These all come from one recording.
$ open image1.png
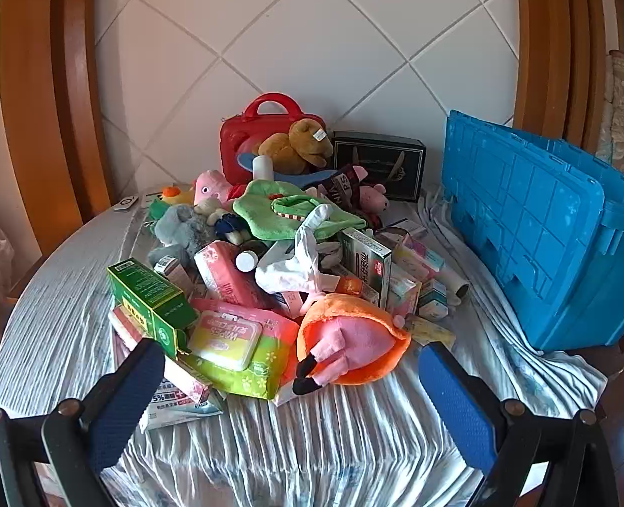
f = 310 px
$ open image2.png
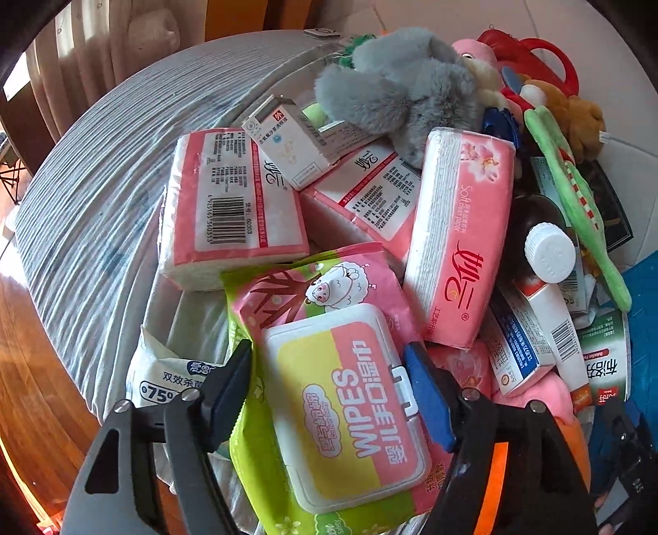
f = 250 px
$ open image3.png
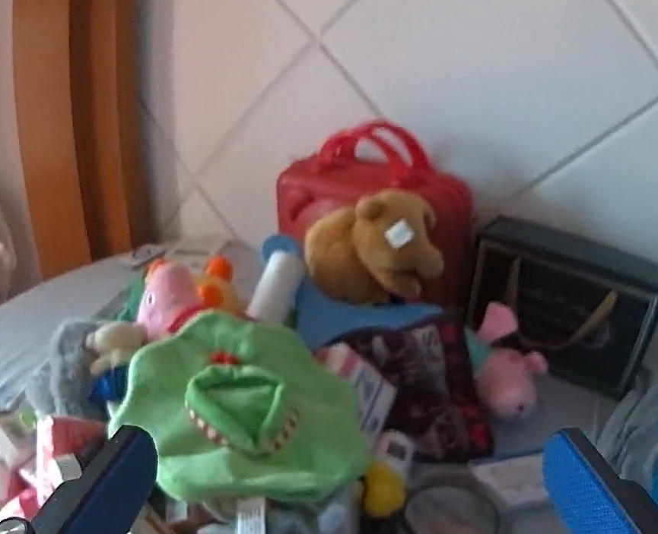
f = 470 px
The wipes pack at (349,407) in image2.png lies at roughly 3.6 inches from the camera.
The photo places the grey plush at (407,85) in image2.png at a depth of 4.8 inches.
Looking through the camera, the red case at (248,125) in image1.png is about 18.1 inches away.
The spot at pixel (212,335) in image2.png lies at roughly 5.8 inches from the camera.
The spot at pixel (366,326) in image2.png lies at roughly 4.1 inches from the camera.
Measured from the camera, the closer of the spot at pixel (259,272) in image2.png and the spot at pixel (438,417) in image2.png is the spot at pixel (438,417) in image2.png.
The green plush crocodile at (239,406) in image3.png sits 13.9 inches from the camera.
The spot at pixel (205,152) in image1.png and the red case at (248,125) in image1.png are 4.9 inches apart.
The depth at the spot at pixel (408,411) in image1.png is 10.3 inches.
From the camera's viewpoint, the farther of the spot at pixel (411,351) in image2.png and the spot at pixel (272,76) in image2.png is the spot at pixel (272,76) in image2.png.
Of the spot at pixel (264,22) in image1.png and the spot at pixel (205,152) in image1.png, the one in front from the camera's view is the spot at pixel (264,22) in image1.png.
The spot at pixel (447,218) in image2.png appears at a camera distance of 4.4 inches.
